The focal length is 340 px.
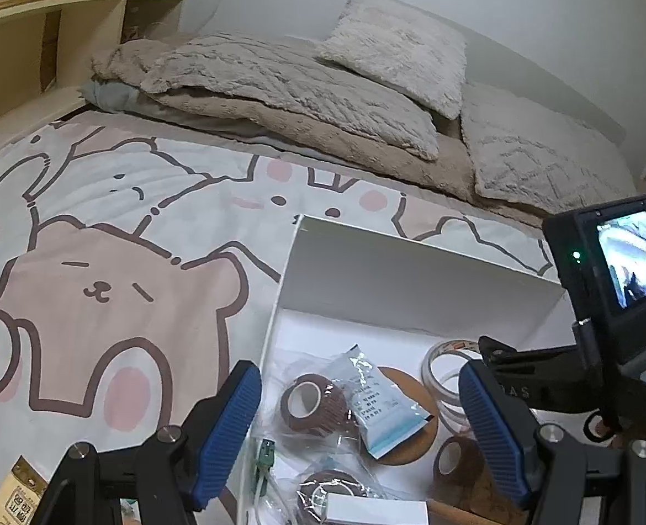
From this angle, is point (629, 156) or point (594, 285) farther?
point (629, 156)

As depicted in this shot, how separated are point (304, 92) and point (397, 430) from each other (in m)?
0.65

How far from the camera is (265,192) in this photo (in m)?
0.53

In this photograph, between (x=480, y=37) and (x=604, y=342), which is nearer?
(x=604, y=342)

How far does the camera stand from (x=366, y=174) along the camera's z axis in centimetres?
69.3

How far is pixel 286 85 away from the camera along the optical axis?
641 mm

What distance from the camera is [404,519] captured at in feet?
0.52

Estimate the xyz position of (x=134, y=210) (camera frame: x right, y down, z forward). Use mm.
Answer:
(-265, -75, 419)

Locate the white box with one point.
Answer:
(300, 253)

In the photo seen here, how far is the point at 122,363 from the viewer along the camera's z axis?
265mm

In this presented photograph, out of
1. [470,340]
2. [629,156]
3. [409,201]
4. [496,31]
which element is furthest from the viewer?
[629,156]

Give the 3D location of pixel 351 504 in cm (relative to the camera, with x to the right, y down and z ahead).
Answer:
(1.4, 14.5, 16.5)

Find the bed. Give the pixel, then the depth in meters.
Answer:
(85, 242), 0.350 meters

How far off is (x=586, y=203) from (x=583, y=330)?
0.85 m

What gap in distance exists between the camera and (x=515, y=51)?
2.741ft

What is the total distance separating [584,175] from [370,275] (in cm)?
82.2

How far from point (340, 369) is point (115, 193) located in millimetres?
405

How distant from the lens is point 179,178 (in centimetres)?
49.7

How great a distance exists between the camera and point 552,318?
328 mm
